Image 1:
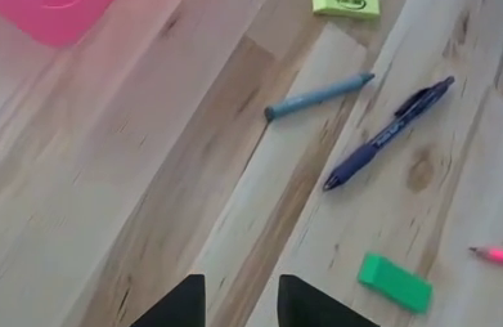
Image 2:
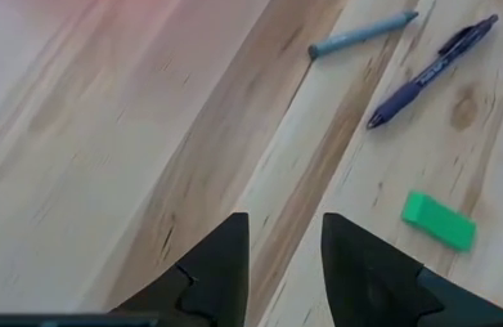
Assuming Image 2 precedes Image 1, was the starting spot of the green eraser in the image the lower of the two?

no

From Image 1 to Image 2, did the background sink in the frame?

no

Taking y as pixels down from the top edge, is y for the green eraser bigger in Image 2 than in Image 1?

no

